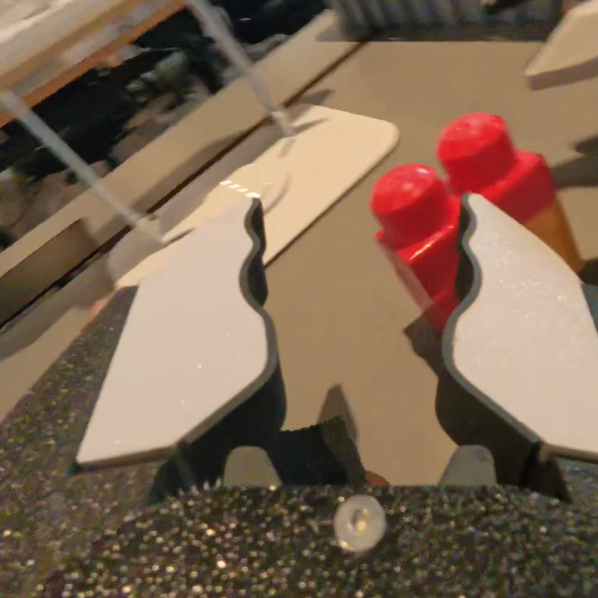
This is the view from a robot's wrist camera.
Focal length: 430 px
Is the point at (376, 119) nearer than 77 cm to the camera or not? Yes.
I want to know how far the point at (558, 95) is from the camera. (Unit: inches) Approx. 9.1 in.
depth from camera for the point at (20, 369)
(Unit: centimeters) Approx. 34.8 cm.
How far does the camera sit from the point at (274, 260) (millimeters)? Approx. 279 mm.
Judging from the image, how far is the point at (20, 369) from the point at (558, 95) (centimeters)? Approx. 41.4 cm.
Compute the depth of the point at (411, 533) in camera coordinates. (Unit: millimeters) Approx. 52 mm.
